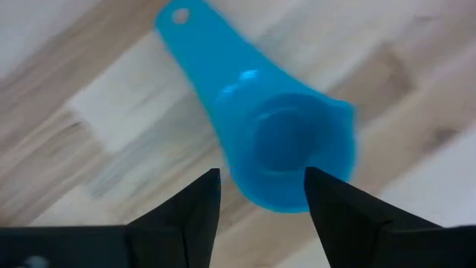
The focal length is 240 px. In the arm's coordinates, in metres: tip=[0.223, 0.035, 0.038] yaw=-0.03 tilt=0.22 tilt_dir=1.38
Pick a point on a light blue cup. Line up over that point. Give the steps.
Light blue cup: pixel (285, 126)
Spot straight below the gripper: (256, 163)
Offset right in the image ≈ 0.015 m
Offset up in the image ≈ 0.020 m
Image right, in the arm's axes = (cos(yaw), sin(yaw)) = (cos(-0.03), sin(-0.03)) = (1.000, -0.030)
Image up, in the arm's axes = (-sin(yaw), cos(yaw)) = (0.030, 1.000)
Move = offset right × image right + offset up × image up = 0.015 × (1.000, -0.030) + 0.020 × (0.030, 1.000) = (0.016, 0.020) m
Target = tip + move = (0.223, 0.035) + (0.016, 0.020) = (0.239, 0.055) m
Distance to move = √(0.016² + 0.020²) = 0.026 m
Lined up before moving (within 0.02 m)? 0.026 ≥ 0.02, so no
